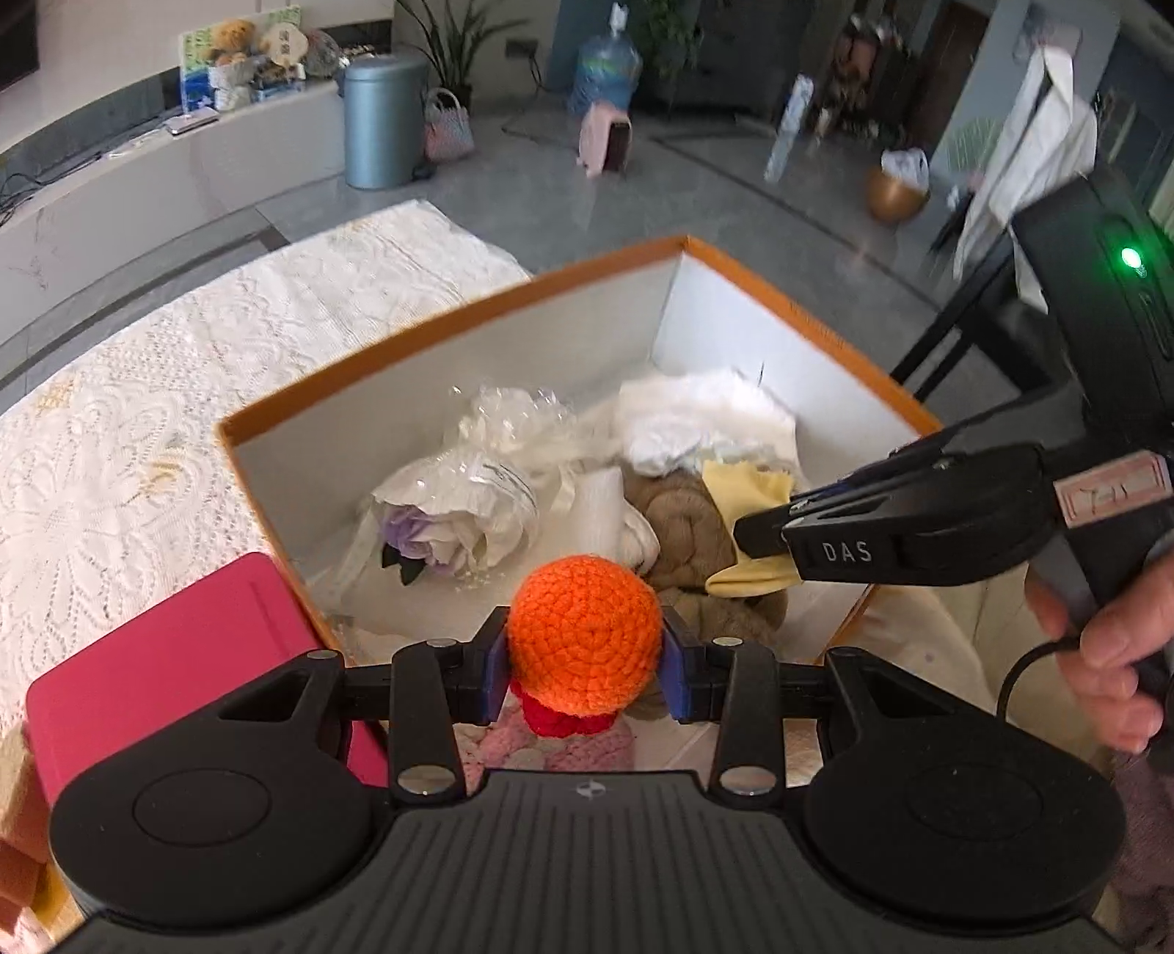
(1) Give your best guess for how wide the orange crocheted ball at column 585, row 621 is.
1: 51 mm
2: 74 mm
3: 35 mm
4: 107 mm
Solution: 3
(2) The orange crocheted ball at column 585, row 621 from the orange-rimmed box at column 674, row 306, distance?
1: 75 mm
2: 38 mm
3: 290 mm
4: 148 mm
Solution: 3
